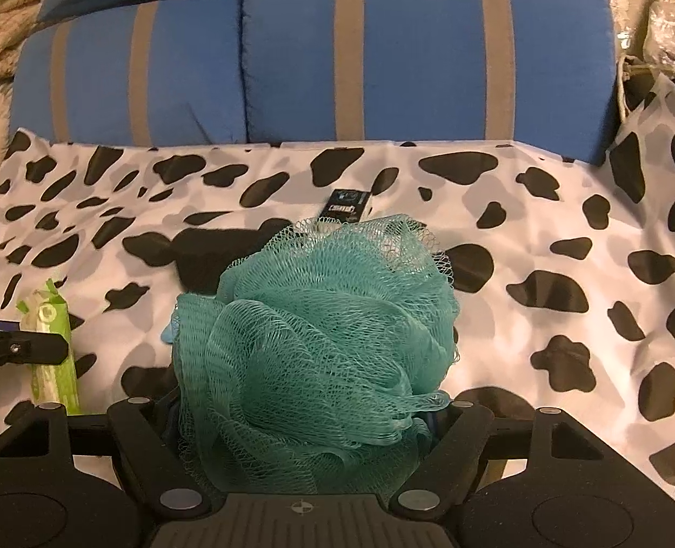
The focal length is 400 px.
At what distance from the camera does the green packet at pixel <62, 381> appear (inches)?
About 7.7in from the camera.

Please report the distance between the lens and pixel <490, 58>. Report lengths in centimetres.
47.5cm or so.

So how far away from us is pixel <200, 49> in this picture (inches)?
Its depth is about 23.2in.

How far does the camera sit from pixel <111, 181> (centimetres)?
It's 64.9cm away.

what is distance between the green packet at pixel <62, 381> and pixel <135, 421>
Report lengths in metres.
Straight line: 0.171m.

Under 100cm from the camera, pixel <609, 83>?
yes

